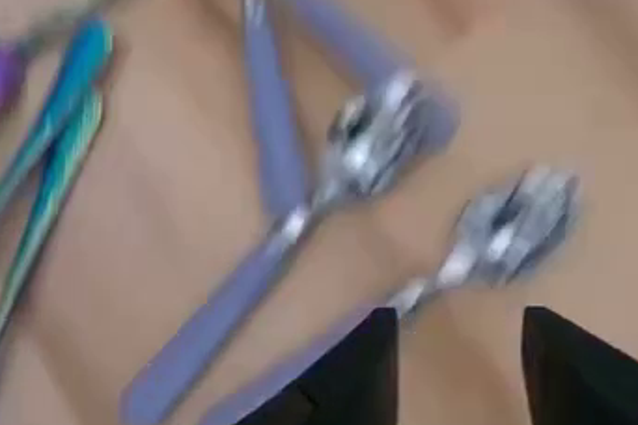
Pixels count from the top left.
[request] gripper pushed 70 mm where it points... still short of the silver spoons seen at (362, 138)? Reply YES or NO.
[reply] YES
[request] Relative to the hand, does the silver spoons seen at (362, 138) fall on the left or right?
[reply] Left
